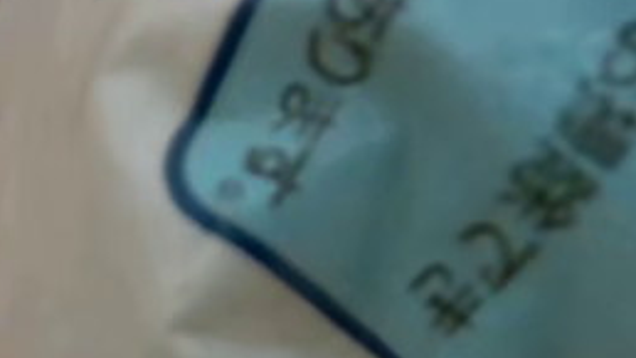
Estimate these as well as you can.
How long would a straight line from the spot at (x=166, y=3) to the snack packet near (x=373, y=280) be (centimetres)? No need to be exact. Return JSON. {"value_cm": 3}
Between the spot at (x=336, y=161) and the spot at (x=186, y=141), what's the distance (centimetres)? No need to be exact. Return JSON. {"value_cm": 1}
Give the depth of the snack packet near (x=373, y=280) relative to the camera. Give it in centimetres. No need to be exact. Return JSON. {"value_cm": 6}
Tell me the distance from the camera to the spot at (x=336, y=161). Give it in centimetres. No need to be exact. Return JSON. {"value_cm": 6}
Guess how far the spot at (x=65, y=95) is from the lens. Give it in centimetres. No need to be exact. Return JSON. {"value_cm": 7}
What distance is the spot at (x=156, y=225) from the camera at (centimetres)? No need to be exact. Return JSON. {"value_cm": 6}
